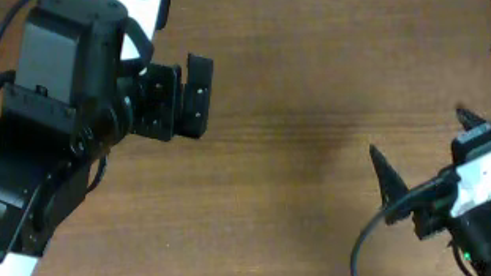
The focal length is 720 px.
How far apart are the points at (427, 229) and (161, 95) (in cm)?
29.6
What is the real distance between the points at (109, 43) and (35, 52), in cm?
4.6
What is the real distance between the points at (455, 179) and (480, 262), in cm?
7.9
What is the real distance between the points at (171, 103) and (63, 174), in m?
0.15
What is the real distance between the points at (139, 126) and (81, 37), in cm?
16.2
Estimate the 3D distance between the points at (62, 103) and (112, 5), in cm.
7.3
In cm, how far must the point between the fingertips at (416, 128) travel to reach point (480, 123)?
6.3
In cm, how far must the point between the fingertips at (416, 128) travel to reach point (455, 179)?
8.4
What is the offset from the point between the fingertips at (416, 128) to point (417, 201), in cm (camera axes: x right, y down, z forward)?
-1.6, 6.8, -6.8
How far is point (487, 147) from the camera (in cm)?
73.3
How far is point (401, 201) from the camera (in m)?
0.67
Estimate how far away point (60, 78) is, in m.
0.43
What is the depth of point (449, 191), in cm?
66.5
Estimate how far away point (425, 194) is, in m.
0.67
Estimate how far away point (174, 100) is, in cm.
55.9
